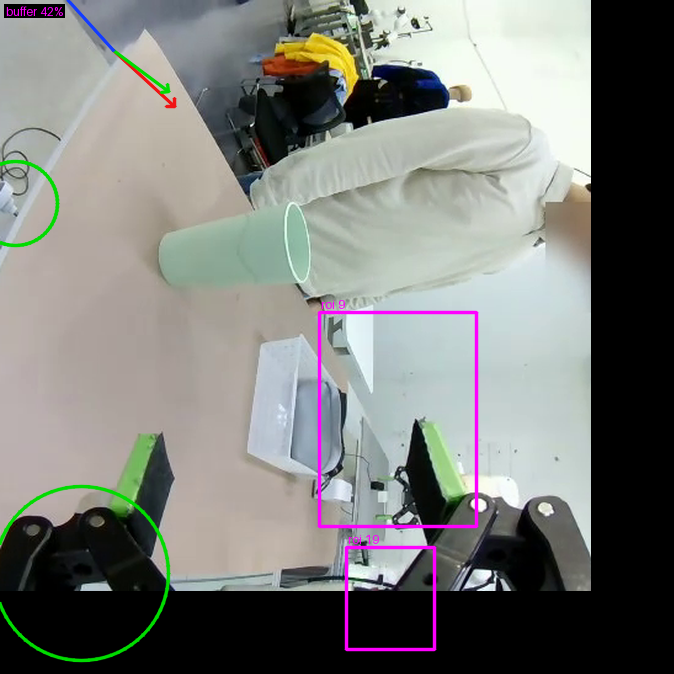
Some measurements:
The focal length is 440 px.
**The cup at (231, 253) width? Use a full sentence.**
The estimated width of the cup at (231, 253) is 7.3 centimetres.

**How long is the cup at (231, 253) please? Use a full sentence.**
The longest measurement of the cup at (231, 253) is around 17.5 centimetres.

